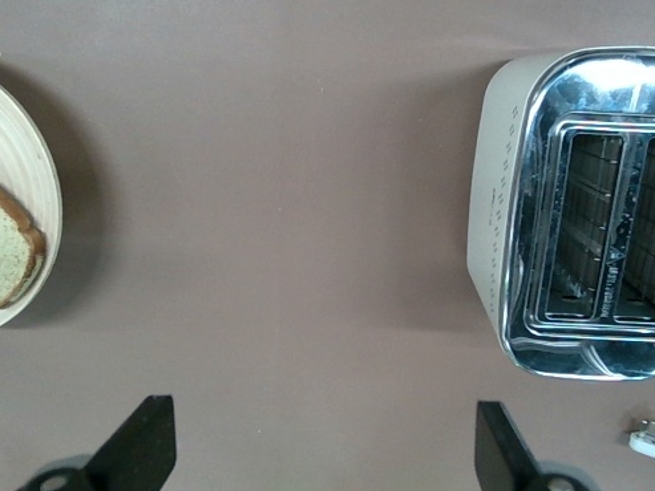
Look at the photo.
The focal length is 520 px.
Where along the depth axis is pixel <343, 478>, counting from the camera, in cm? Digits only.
66.6
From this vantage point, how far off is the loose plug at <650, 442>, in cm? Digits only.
59.3
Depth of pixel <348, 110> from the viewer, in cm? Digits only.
51.8
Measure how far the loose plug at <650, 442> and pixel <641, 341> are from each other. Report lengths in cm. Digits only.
30.9
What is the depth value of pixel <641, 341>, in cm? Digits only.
37.6
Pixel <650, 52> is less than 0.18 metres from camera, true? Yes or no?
no
